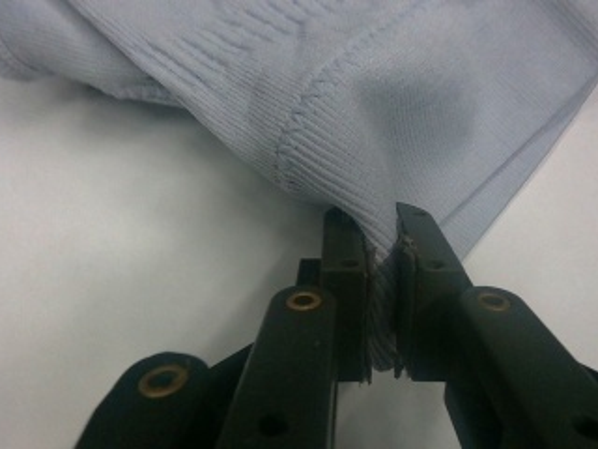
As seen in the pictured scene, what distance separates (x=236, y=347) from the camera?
0.11m

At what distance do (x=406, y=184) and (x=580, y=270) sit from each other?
0.06 metres

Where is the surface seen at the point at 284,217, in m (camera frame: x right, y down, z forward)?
(-0.004, -0.002, 0.123)

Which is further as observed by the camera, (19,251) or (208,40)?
(19,251)

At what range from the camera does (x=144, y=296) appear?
116mm

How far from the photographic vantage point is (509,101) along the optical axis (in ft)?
0.39

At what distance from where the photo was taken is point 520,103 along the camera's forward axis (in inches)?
4.73

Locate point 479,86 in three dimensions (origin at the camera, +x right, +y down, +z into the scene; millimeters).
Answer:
(53, -41, 115)

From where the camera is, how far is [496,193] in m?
0.11

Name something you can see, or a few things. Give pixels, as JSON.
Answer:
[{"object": "ribbed cloth", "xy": [361, 92]}]

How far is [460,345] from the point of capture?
67 millimetres

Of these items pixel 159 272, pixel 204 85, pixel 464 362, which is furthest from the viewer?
pixel 159 272

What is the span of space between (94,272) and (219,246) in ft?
0.12

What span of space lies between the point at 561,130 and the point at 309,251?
0.09 meters

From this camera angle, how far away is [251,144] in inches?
3.70

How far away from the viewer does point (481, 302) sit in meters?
0.07

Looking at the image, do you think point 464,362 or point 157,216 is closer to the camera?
point 464,362
